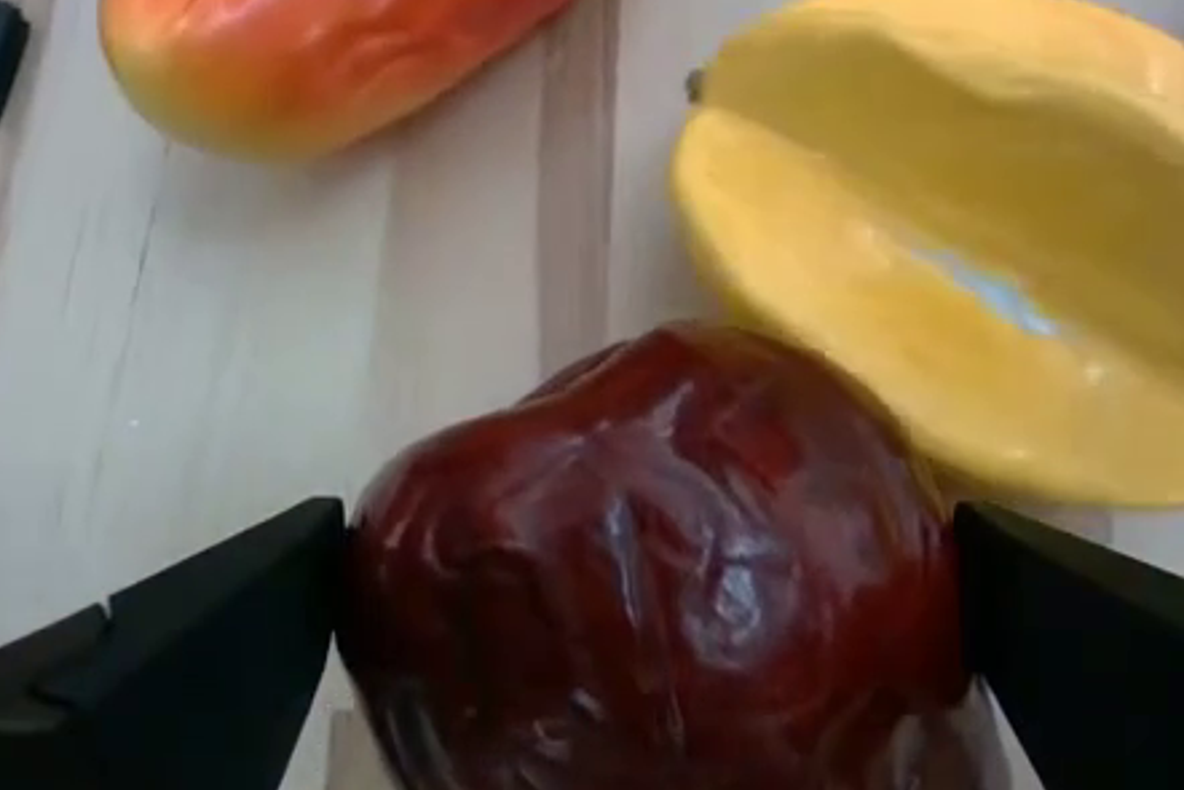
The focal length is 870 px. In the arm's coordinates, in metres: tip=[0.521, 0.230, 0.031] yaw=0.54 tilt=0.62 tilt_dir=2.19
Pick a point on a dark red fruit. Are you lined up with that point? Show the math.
Dark red fruit: at (654, 603)
Spot straight below the gripper: (654, 533)
Gap right in the picture ≈ -0.001 m
Gap up in the picture ≈ -0.009 m
Picture right, in the arm's axes = (cos(yaw), sin(yaw)) = (cos(0.54), sin(0.54)) = (0.858, 0.514)
Picture up, in the arm's axes = (-sin(yaw), cos(yaw)) = (-0.514, 0.858)
Move = gap right × picture right + gap up × picture up = -0.001 × (0.858, 0.514) + (-0.009) × (-0.514, 0.858) = (0.004, -0.008) m
Target = tip + move = (0.521, 0.230) + (0.004, -0.008) = (0.525, 0.222) m
Length of the move = √(0.004² + (-0.008)²) = 0.009 m
Lined up (within 0.02 m)? 0.009 < 0.02, so yes
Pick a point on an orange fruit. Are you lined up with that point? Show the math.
Orange fruit: at (341, 9)
Spot straight below the gripper: (654, 533)
Gap right in the picture ≈ -0.044 m
Gap up in the picture ≈ 0.076 m
Picture right, in the arm's axes = (cos(yaw), sin(yaw)) = (cos(0.54), sin(0.54)) = (0.858, 0.514)
Picture up, in the arm's axes = (-sin(yaw), cos(yaw)) = (-0.514, 0.858)
Move = gap right × picture right + gap up × picture up = -0.044 × (0.858, 0.514) + 0.076 × (-0.514, 0.858) = (-0.077, 0.043) m
Target = tip + move = (0.521, 0.230) + (-0.077, 0.043) = (0.444, 0.273) m
Length of the move = √((-0.077)² + 0.043²) = 0.088 m
Lined up (within 0.02 m)? 0.088 ≥ 0.02, so no
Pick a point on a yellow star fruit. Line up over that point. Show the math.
Yellow star fruit: at (1040, 277)
Spot straight below the gripper: (654, 533)
Gap right in the picture ≈ 0.049 m
Gap up in the picture ≈ 0.031 m
Picture right, in the arm's axes = (cos(yaw), sin(yaw)) = (cos(0.54), sin(0.54)) = (0.858, 0.514)
Picture up, in the arm's axes = (-sin(yaw), cos(yaw)) = (-0.514, 0.858)
Move = gap right × picture right + gap up × picture up = 0.049 × (0.858, 0.514) + 0.031 × (-0.514, 0.858) = (0.026, 0.052) m
Target = tip + move = (0.521, 0.230) + (0.026, 0.052) = (0.547, 0.282) m
Length of the move = √(0.026² + 0.052²) = 0.058 m
Lined up already (within 0.02 m)? 0.058 ≥ 0.02, so no
